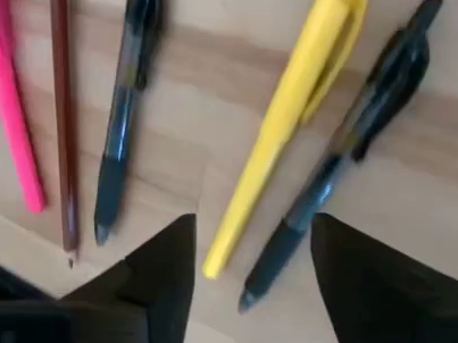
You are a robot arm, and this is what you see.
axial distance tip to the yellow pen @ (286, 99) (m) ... 0.028
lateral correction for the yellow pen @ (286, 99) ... right
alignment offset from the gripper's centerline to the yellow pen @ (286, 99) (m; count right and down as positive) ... 0.013, -0.032
